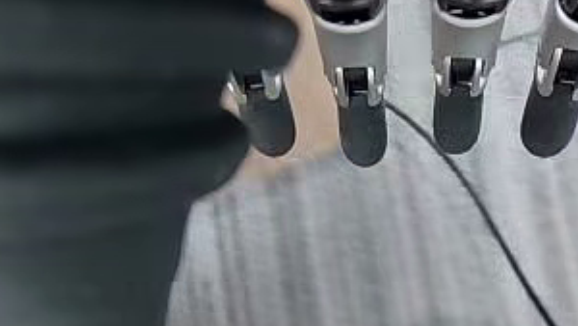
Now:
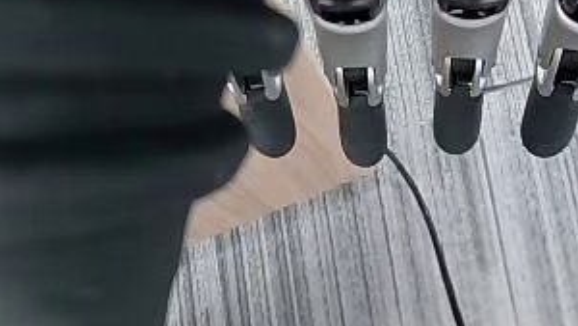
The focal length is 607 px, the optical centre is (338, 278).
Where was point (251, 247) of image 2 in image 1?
[249, 212]
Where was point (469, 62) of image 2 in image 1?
on the gripper
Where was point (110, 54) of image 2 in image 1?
on the gripper
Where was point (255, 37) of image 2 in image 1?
on the gripper
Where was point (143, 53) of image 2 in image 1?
on the gripper
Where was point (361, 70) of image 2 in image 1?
on the gripper
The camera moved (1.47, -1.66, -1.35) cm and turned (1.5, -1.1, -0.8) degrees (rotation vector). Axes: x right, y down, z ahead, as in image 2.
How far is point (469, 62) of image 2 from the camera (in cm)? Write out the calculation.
Match in image 1: it moves with the camera, so can't triangulate
Depth ≈ 16.0 cm
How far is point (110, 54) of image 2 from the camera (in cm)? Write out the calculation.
Match in image 1: it moves with the camera, so can't triangulate
Depth ≈ 5.0 cm
